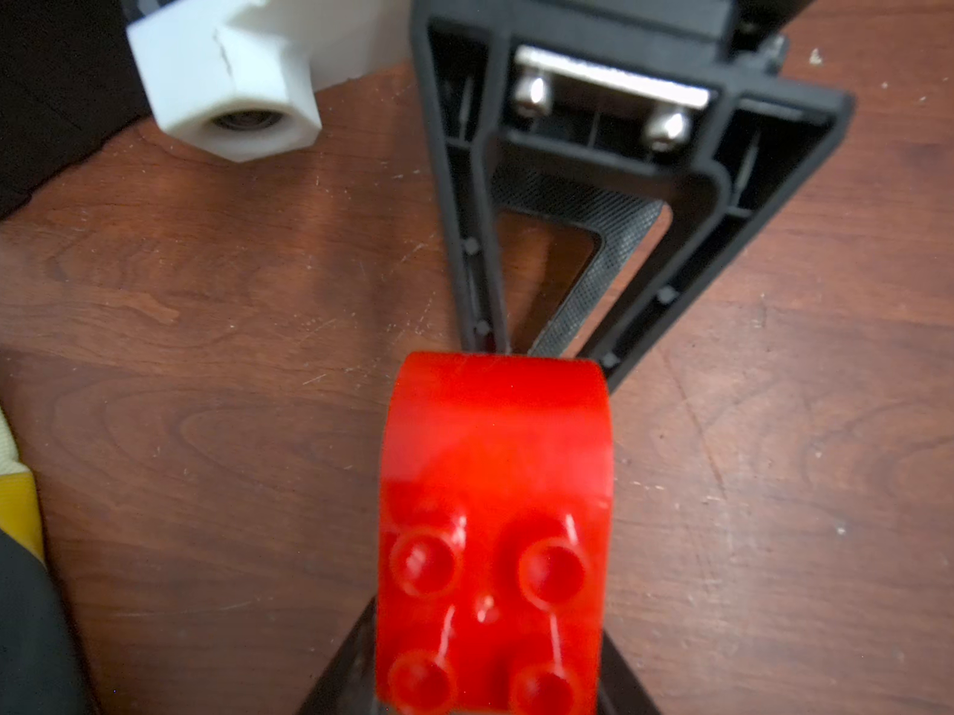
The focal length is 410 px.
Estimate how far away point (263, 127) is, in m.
0.099
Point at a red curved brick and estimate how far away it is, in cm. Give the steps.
Location: (491, 503)
Opposite edges: (379, 534), (609, 543)
Apparent size = √((609 − 379)² + (543 − 534)²) = 230 px
Actual size ≈ 3.7 cm
Depth = focal length × actual size / apparent size = 410 × 3.7 / 230 = 6.6 cm
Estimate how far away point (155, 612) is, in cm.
16.4
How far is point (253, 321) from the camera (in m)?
0.179
